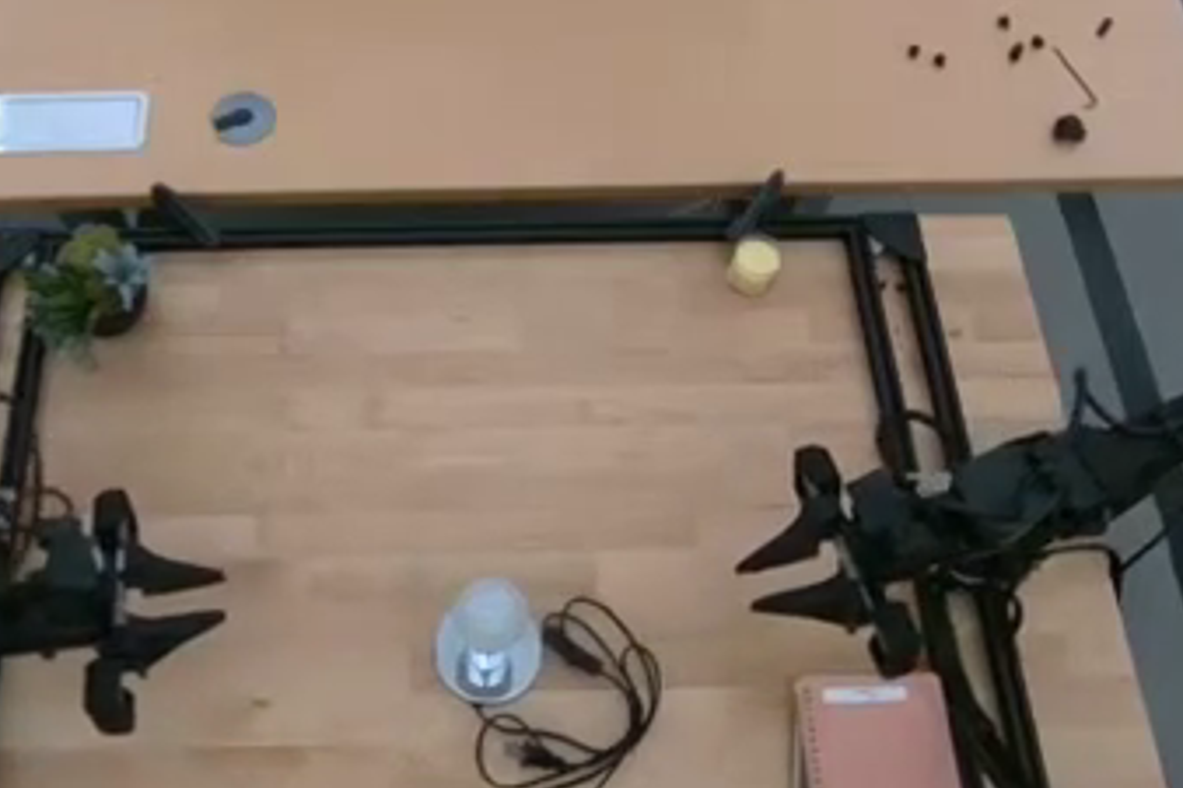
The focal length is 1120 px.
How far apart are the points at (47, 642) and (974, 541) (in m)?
0.70
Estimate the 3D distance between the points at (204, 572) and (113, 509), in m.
0.09
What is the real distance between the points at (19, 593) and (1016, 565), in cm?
78.9
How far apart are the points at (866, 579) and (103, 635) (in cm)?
57.3
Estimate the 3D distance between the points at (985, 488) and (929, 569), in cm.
10.2
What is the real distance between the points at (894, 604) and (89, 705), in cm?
58.1
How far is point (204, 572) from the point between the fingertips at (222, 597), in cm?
2.4
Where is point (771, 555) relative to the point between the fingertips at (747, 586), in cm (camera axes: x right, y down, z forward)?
2.2, -2.4, 0.8
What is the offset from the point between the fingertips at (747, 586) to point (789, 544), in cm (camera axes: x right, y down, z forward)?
3.5, -3.2, 0.5
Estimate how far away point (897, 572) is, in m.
0.84
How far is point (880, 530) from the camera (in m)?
0.80
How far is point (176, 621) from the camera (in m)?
0.85
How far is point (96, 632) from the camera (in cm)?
83.8
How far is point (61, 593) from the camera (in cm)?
79.0
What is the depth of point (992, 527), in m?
0.78
